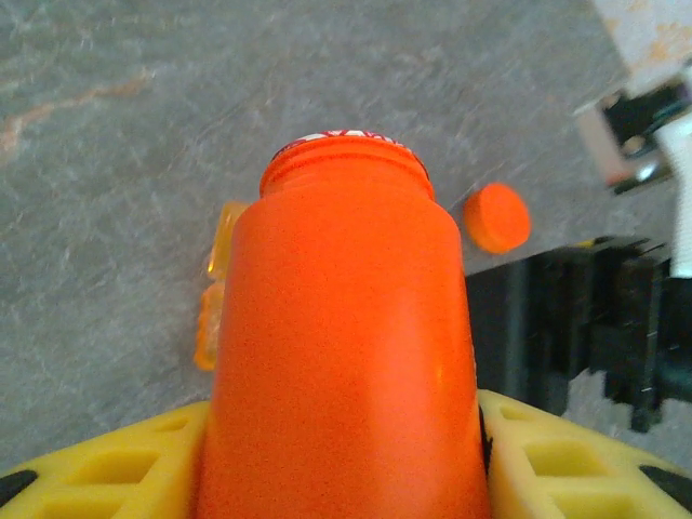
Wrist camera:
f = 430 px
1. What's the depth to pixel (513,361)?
6.0 in
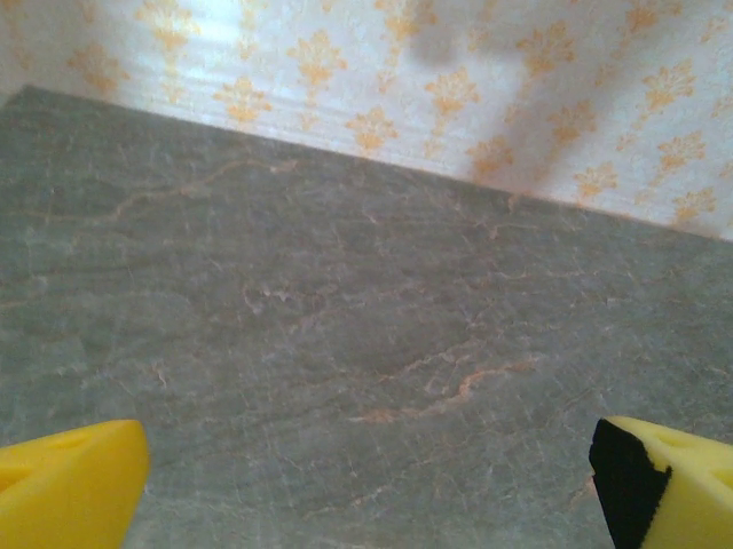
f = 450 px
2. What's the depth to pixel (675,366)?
16.9 in
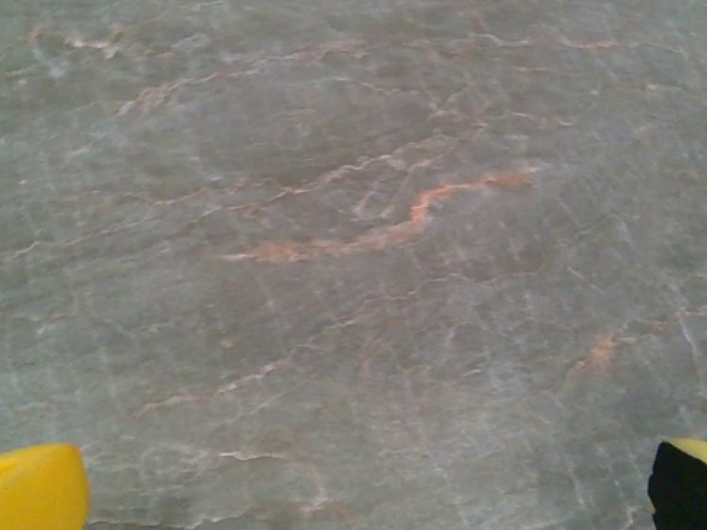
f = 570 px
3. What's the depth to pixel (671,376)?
11.4 in
